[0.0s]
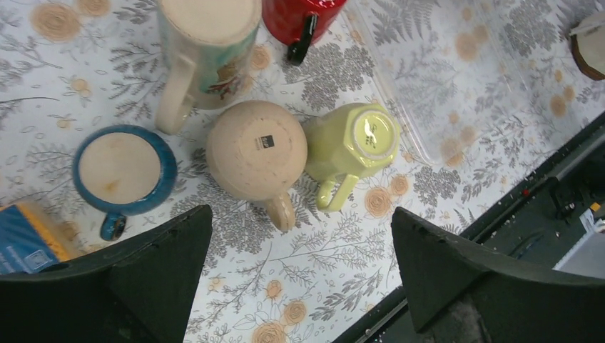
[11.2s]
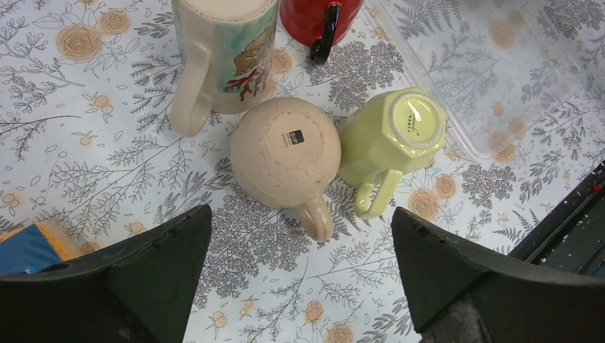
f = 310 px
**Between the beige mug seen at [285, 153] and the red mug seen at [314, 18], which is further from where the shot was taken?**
The red mug

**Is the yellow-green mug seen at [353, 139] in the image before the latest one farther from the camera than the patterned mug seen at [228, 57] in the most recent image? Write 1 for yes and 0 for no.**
1

